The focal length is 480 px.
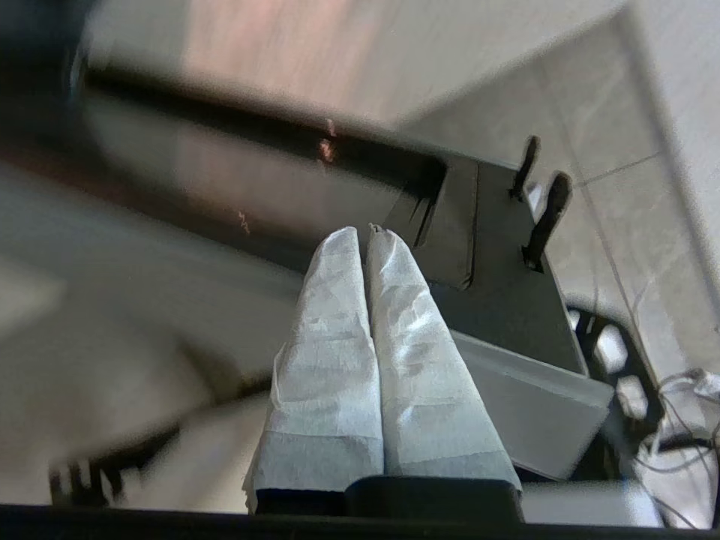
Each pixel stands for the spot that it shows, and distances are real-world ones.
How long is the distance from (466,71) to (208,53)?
0.678 ft

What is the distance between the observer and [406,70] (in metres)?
0.36

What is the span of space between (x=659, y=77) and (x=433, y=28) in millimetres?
155

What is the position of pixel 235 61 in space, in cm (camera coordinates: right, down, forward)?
(-10.2, -16.9, 38.0)

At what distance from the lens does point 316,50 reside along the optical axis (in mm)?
366

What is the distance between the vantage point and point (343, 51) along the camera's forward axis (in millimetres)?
364

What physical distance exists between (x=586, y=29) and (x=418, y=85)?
0.376 ft

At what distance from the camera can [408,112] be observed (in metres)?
0.38

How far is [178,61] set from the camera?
388 mm

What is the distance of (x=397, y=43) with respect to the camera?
35.4 centimetres

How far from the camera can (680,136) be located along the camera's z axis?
1.156 ft

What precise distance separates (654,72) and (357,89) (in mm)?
203

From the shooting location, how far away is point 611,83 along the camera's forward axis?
13.61 inches

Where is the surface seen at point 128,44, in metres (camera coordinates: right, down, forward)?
(-0.199, -0.193, 0.390)

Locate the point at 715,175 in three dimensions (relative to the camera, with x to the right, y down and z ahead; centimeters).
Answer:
(24.9, -6.6, 35.8)

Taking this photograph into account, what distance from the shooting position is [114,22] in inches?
15.19

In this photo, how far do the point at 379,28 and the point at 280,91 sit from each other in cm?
9.0
